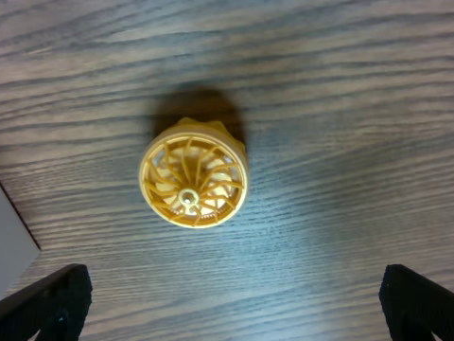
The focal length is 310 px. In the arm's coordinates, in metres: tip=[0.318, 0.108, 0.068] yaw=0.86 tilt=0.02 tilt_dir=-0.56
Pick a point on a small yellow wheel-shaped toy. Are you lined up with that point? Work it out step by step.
Small yellow wheel-shaped toy: pixel (194, 164)
Where the gripper would land: (231, 194)
Gap right in the picture ≈ -0.017 m
Gap up in the picture ≈ 0.016 m
Picture right, in the arm's axes = (cos(yaw), sin(yaw)) = (cos(0.86), sin(0.86)) = (0.652, 0.758)
Picture up, in the arm's axes = (-sin(yaw), cos(yaw)) = (-0.758, 0.652)
Move = gap right × picture right + gap up × picture up = -0.017 × (0.652, 0.758) + 0.016 × (-0.758, 0.652) = (-0.023, -0.002) m
Goal = tip + move = (0.318, 0.108) + (-0.023, -0.002) = (0.295, 0.106) m
Length of the move = √((-0.023)² + (-0.002)²) = 0.023 m
Lined up (within 0.02 m)? 0.023 ≥ 0.02, so no
